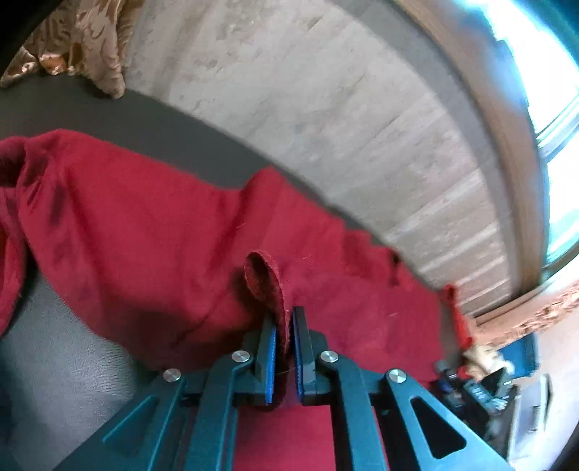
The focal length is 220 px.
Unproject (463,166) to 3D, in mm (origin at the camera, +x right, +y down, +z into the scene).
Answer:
(295, -142, 264)

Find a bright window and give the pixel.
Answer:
[557,108]

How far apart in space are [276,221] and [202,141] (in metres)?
0.175

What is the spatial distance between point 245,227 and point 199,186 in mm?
53

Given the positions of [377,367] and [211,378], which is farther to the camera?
[377,367]

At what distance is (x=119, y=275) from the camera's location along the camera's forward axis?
0.352ft

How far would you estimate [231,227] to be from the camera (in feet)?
0.538

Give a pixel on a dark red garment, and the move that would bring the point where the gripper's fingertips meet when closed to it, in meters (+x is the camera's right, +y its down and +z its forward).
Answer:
[152, 232], offset (-0.093, -0.048, 0.001)

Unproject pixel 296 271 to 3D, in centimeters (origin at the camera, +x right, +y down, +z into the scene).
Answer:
(0.8, 1.8, 19.6)

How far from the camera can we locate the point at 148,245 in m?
0.127

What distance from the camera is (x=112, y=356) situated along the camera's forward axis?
10.4cm

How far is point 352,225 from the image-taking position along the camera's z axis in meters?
0.384

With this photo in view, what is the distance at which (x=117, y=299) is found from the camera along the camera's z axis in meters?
0.102

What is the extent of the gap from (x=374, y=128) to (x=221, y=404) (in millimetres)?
345

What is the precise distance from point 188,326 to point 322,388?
0.091 meters

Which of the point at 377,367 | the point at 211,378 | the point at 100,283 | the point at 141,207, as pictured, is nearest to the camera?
the point at 211,378

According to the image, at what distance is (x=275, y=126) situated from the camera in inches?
11.74

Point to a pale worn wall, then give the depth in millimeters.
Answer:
(325,108), 264 millimeters

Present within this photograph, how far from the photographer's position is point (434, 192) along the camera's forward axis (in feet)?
1.055

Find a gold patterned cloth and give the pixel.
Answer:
(79, 39)

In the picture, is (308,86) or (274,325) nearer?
(274,325)
